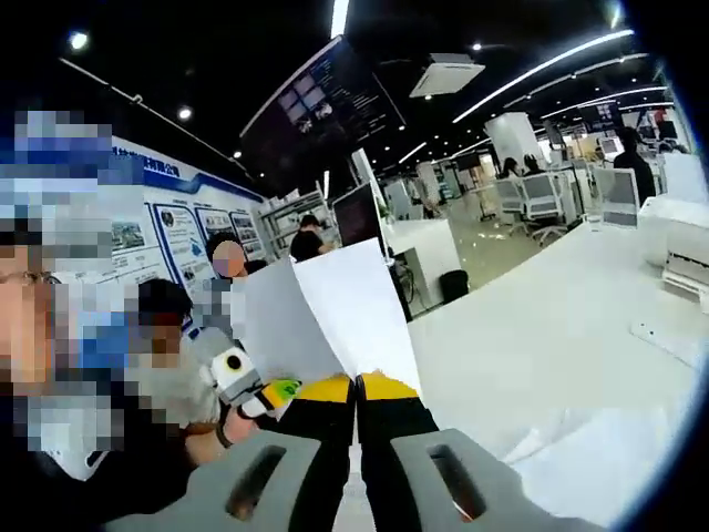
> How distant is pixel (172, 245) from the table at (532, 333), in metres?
Approximately 2.297 m.
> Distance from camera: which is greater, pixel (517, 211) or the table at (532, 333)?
Pixel (517, 211).
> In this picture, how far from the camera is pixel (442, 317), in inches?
Approximately 22.0 in.
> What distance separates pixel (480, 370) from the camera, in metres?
Approximately 0.338 m.
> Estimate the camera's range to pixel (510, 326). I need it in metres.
Approximately 0.403 m.
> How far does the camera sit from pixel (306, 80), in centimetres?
Approximately 54.5 cm.
